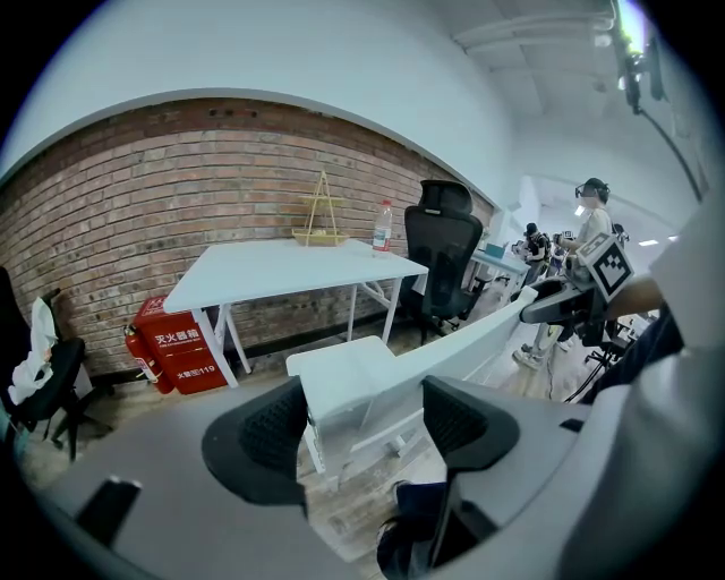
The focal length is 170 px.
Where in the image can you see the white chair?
[339,368]

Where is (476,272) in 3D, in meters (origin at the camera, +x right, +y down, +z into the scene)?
(1.801, -0.332, 2.510)

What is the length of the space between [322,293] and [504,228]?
9.526 ft

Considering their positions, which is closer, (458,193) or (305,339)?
(458,193)

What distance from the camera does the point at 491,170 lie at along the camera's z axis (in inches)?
59.01

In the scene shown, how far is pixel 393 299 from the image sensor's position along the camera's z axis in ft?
2.614

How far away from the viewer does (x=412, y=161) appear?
105.8 centimetres

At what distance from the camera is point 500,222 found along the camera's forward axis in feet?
6.936

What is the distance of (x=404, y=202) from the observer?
1185 millimetres

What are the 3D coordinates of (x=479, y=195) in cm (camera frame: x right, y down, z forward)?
(141.7, -121.4, 173.8)

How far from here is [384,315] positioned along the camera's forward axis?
5.290 feet

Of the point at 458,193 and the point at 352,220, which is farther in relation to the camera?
the point at 352,220

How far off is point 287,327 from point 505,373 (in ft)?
5.750

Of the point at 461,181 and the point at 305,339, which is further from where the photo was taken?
the point at 461,181

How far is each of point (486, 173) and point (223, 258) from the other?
2427 millimetres

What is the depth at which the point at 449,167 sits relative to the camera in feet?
3.724

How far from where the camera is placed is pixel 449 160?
1085 mm

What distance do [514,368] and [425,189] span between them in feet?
5.354
